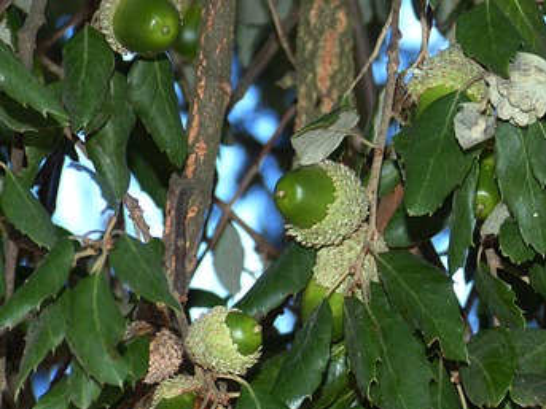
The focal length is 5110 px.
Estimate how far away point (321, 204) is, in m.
1.301
